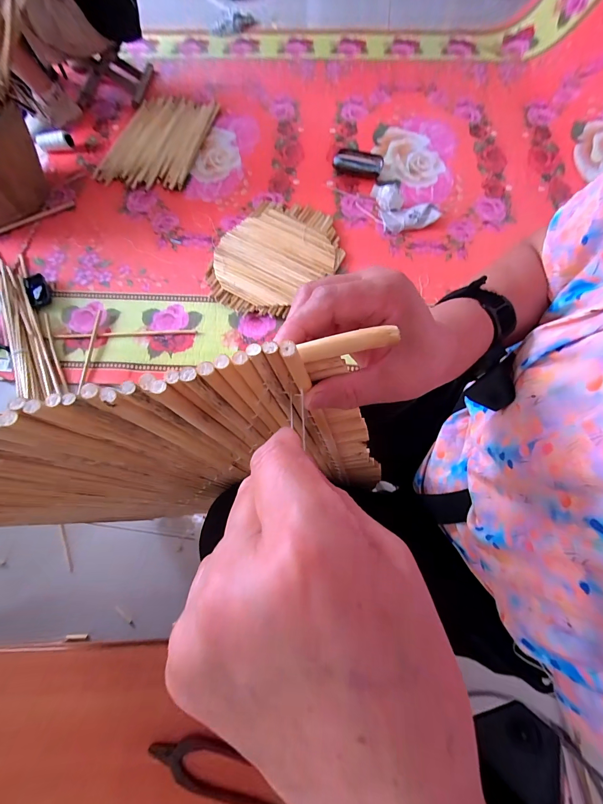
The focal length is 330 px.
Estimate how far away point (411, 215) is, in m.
0.96
